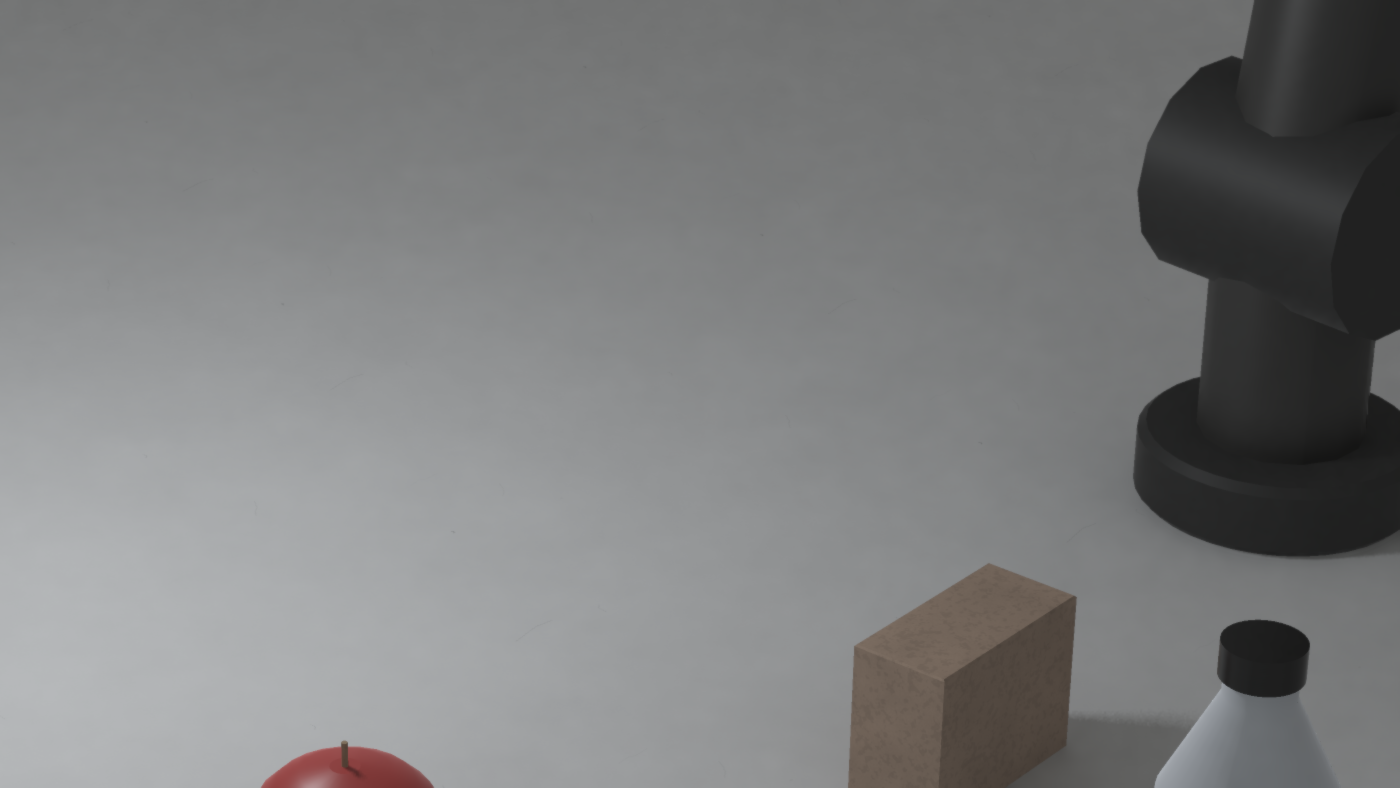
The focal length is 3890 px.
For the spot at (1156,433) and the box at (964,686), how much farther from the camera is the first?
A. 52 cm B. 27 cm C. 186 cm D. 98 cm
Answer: B. 27 cm
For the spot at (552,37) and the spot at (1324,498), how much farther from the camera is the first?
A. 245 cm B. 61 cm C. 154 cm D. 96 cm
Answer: B. 61 cm
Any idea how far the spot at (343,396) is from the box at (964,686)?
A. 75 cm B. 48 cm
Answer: B. 48 cm
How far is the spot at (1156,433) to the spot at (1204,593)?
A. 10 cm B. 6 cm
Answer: A. 10 cm
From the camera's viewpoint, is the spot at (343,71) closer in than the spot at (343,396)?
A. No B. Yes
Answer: A. No
